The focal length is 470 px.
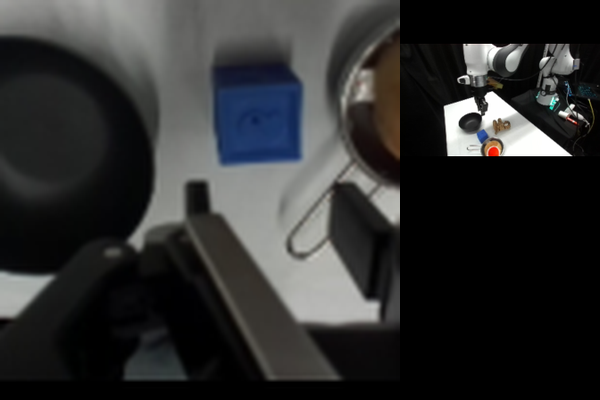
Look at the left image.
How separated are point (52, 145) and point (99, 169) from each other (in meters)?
0.041

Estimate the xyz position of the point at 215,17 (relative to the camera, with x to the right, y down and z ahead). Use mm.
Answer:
(11, -130, 323)

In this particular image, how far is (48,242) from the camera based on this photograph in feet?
1.205

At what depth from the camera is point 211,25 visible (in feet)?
1.068

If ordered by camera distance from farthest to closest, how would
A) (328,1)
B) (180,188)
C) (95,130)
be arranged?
(180,188)
(95,130)
(328,1)

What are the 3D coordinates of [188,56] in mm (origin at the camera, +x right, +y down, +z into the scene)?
(-9, -106, 336)

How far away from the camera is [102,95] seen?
0.342 meters

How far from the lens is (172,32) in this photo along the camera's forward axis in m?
0.327

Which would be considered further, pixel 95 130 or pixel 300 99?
pixel 95 130

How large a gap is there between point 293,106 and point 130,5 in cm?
13.4

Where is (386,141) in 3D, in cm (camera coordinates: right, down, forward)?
(12.9, -4.1, 32.9)

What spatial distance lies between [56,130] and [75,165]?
0.033m

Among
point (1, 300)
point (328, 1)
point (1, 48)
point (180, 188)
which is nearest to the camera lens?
point (1, 48)

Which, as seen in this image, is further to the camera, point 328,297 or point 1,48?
point 328,297

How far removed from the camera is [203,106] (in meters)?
0.356

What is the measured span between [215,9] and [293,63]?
0.070 metres

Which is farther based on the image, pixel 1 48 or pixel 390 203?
pixel 390 203

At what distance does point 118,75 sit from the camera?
341 millimetres

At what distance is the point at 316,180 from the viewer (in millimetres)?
390

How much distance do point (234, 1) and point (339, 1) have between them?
0.074 metres

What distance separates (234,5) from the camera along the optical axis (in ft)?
1.049

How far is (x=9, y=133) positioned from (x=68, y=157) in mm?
48

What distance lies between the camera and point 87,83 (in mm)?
339
